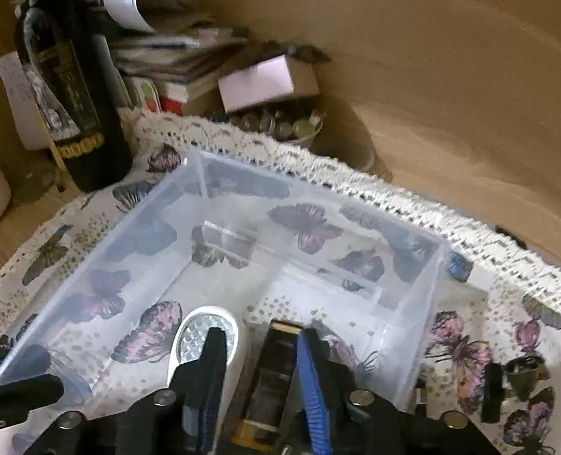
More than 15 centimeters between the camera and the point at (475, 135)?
yes
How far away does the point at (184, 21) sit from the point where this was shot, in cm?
The point at (184, 21) sits about 26.9 centimeters away.
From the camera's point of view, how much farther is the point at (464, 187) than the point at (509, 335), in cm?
About 10.4 centimeters.
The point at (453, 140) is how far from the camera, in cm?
It's 27.0 centimeters away.
